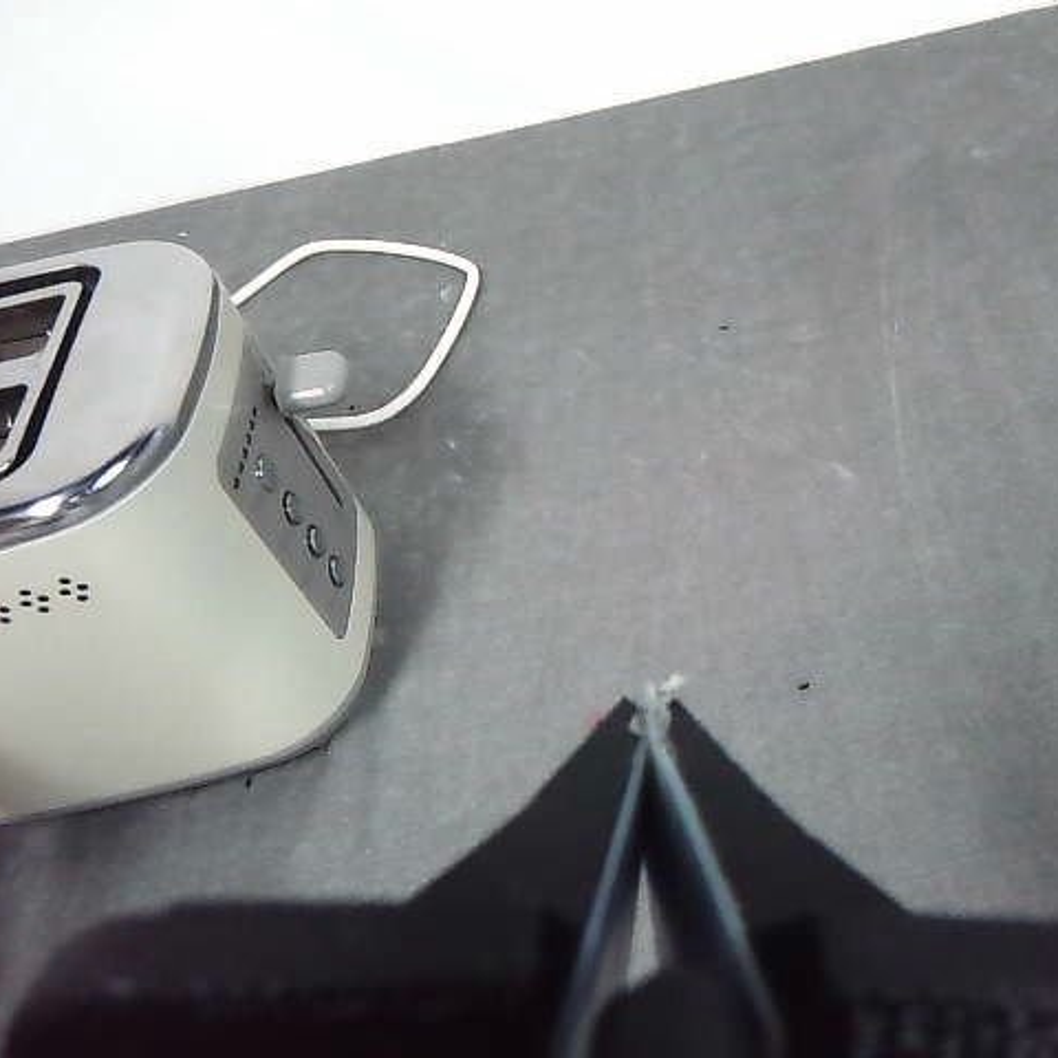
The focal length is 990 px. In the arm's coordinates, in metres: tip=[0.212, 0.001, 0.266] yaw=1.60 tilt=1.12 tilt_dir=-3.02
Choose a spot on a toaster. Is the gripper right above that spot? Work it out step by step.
Toaster: at (122, 574)
Going straight down, the gripper lands: below the image
Offset right in the image ~ -0.199 m
Offset up in the image ~ 0.137 m
Image right, in the arm's axes = (cos(yaw), sin(yaw)) = (cos(1.60), sin(1.60)) = (-0.029, 1.000)
Image up, in the arm's axes = (-sin(yaw), cos(yaw)) = (-1.000, -0.029)
Move = offset right * image right + offset up * image up = -0.199 * (-0.029, 1.000) + 0.137 * (-1.000, -0.029) = (-0.131, -0.203) m
Goal = tip + move = (0.212, 0.001) + (-0.131, -0.203) = (0.081, -0.202) m
Length of the move = sqrt((-0.131)**2 + (-0.203)**2) = 0.242 m
Lined up (within 0.02 m)? 0.242 >= 0.02, so no
